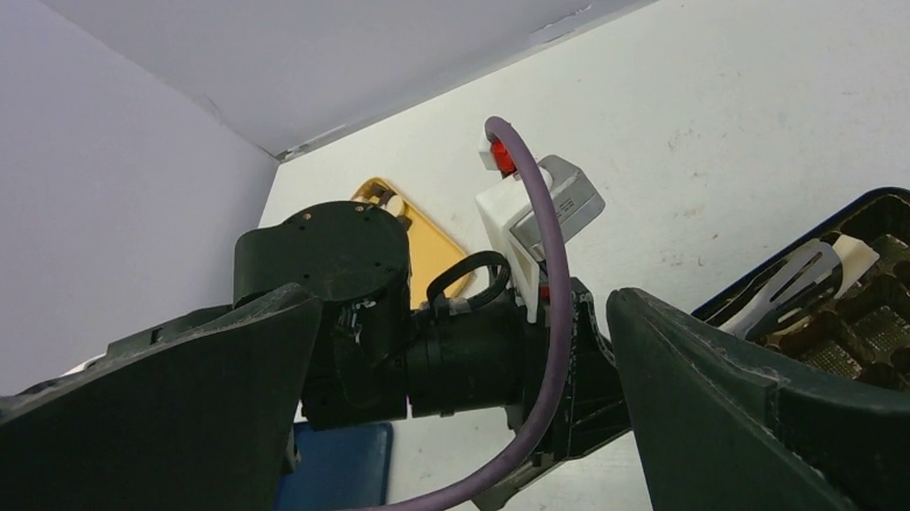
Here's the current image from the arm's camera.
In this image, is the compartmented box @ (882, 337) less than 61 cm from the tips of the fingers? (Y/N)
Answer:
Y
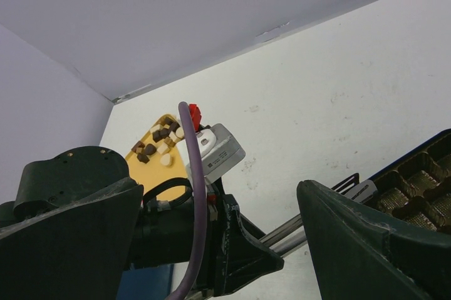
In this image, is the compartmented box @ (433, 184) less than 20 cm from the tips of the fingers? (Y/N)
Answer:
N
